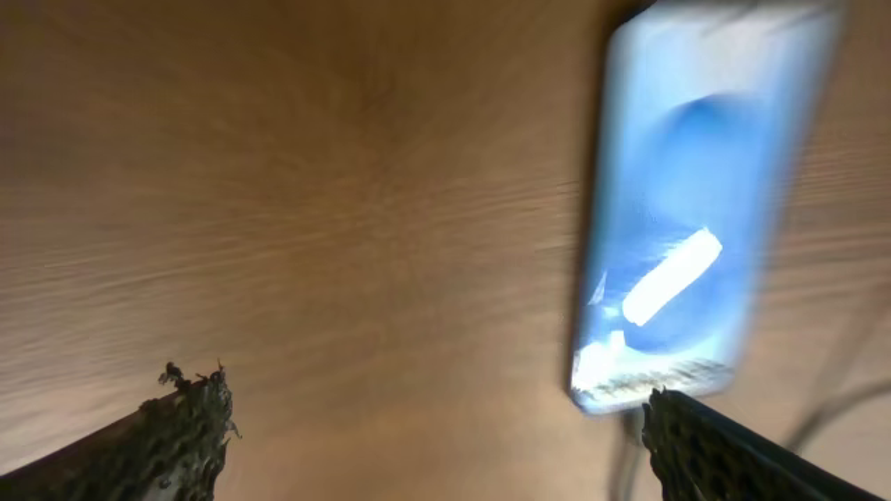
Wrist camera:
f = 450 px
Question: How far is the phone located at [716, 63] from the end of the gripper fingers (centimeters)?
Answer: 14.5

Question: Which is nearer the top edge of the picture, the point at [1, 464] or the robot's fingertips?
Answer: the robot's fingertips

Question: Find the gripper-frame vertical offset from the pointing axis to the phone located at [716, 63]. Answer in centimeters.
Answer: up: 6.3

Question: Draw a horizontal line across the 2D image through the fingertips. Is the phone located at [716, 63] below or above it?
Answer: above

